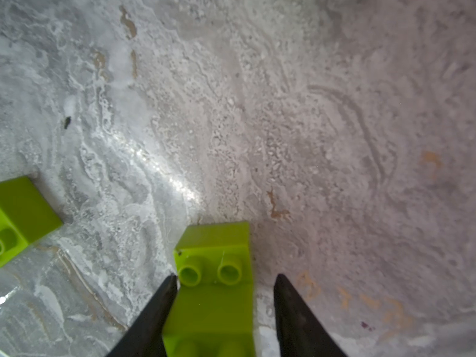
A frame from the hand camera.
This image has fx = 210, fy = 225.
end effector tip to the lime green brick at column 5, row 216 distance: 10.5cm
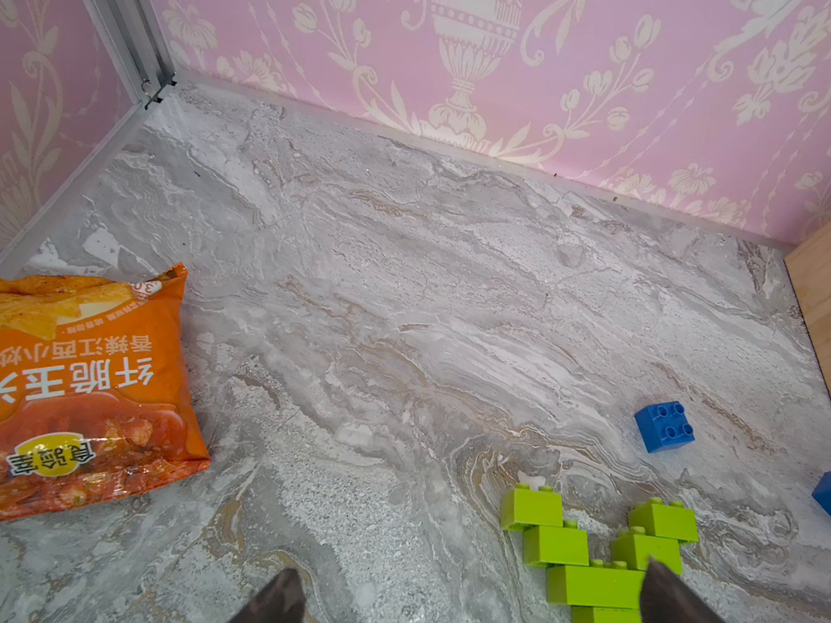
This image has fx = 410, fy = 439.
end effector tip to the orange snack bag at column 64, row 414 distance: 24.5cm
